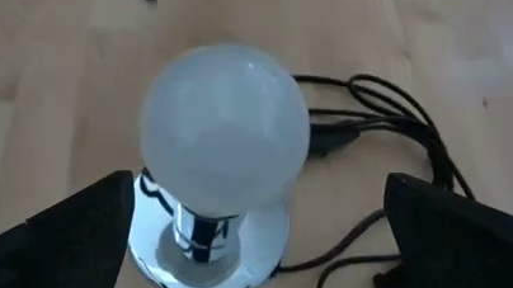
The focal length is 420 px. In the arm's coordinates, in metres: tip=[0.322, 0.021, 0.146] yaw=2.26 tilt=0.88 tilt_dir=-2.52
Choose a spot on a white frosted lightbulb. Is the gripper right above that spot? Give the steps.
White frosted lightbulb: pixel (225, 112)
Spot straight below the gripper: (249, 209)
Error right in the image ≈ -0.008 m
Error up in the image ≈ 0.026 m
Image right, in the arm's axes = (cos(yaw), sin(yaw)) = (cos(2.26), sin(2.26)) = (-0.636, 0.772)
Image up, in the arm's axes = (-sin(yaw), cos(yaw)) = (-0.772, -0.636)
Move = error right × image right + error up × image up = -0.008 × (-0.636, 0.772) + 0.026 × (-0.772, -0.636) = (-0.015, -0.023) m
Target = tip + move = (0.322, 0.021) + (-0.015, -0.023) = (0.307, -0.002) m
Distance to move = √((-0.015)² + (-0.023)²) = 0.027 m
Lined up (within 0.02 m)? 0.027 ≥ 0.02, so no
